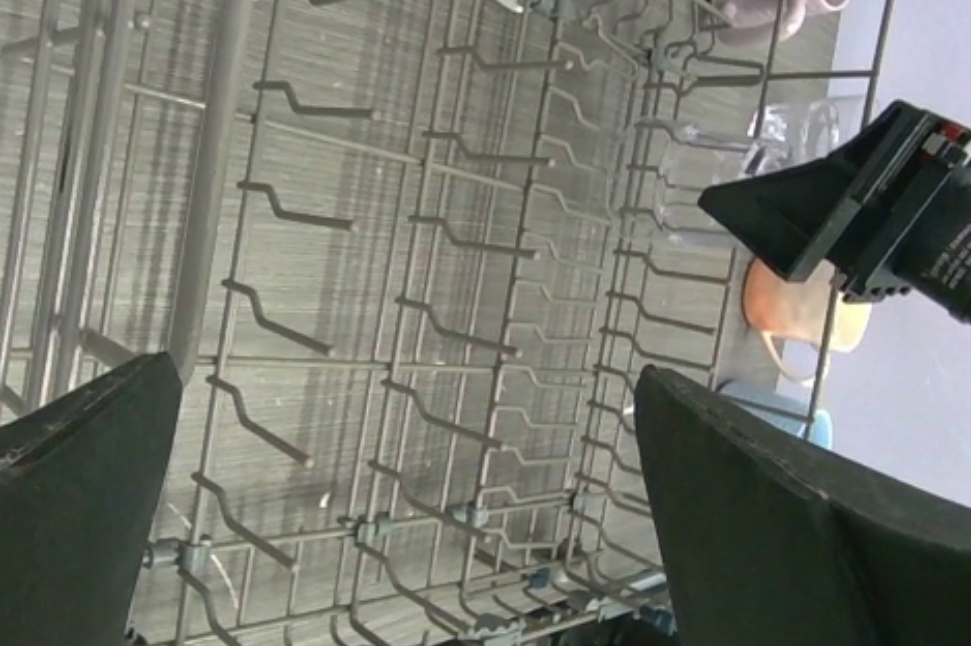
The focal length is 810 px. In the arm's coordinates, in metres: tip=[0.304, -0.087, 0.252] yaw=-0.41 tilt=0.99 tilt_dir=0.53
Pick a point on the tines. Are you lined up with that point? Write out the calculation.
Tines: at (305, 218)
Spot straight below the gripper: (10, 252)
Gap right in the image ≈ 0.142 m
Gap up in the image ≈ 0.008 m
Image right, in the arm's axes = (cos(yaw), sin(yaw)) = (cos(-0.41), sin(-0.41)) = (0.917, -0.399)
Image up, in the arm's axes = (-sin(yaw), cos(yaw)) = (0.399, 0.917)
Move = gap right · image right + gap up · image up = 0.142 · (0.917, -0.399) + 0.008 · (0.399, 0.917) = (0.133, -0.049) m
Target = tip + move = (0.304, -0.087) + (0.133, -0.049) = (0.437, -0.136) m
Distance to move = √(0.133² + (-0.049)²) = 0.142 m
Lined up (within 0.02 m)? 0.142 ≥ 0.02, so no
